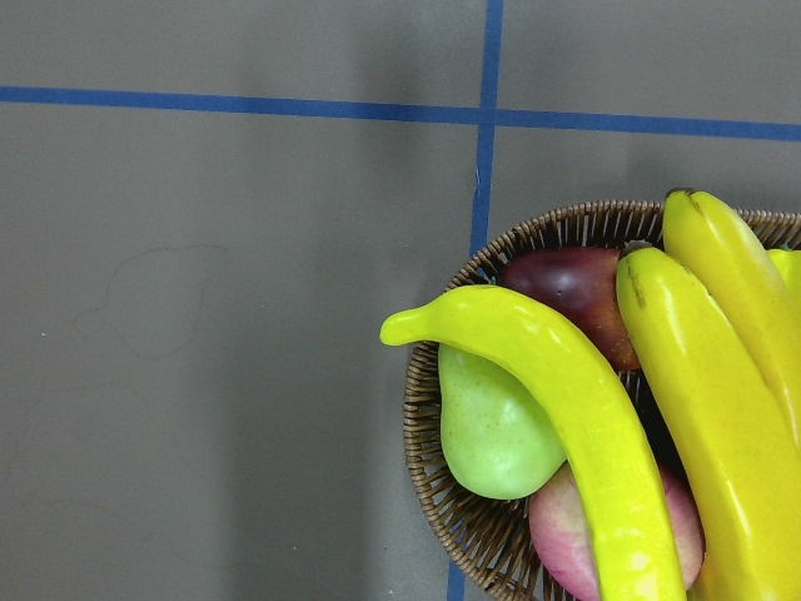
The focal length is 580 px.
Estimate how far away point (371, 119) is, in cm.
36.0
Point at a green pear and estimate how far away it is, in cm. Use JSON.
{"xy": [502, 447], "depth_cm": 27.5}
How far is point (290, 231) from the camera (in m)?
0.36
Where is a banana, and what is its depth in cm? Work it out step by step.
Pixel: (493, 322)
Edges: (444, 293), (678, 565)
Size in the image = √((678 - 444)² + (565 - 293)²) = 359 px
Actual size ≈ 15.4 cm
Distance = focal length × actual size / size in the image = 580 × 15.4 / 359 = 24.9 cm
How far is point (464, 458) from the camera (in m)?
0.28
